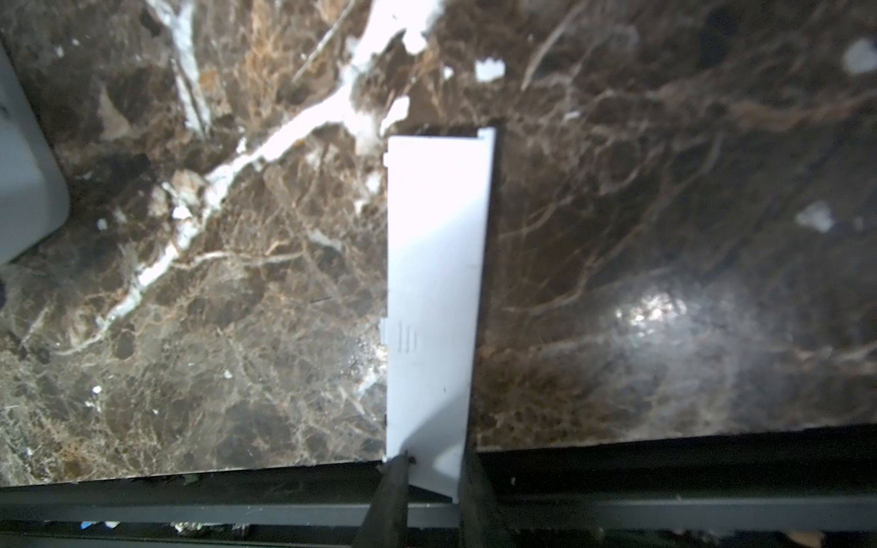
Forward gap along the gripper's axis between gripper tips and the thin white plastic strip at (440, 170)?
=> Looks like 16 mm.
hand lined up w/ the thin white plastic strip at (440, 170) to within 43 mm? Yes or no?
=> no
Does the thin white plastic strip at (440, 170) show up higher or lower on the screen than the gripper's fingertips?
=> In the photo, the thin white plastic strip at (440, 170) appears higher than the gripper's fingertips.
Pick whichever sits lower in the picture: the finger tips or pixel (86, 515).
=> In the picture, pixel (86, 515) appears lower than the finger tips.
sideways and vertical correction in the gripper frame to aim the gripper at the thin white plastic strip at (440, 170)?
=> Move 1 mm to the right and 77 mm up.
